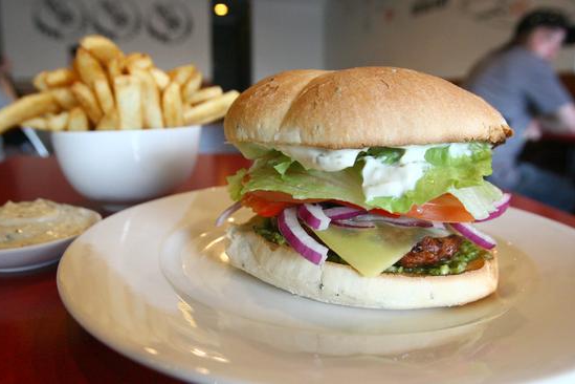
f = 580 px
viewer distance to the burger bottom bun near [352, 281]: 236 mm
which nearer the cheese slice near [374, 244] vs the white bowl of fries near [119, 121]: the cheese slice
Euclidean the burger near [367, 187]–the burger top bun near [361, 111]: 30 mm
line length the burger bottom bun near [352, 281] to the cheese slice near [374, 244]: 19 mm
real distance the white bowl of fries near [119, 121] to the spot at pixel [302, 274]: 162 mm
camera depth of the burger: 235 mm
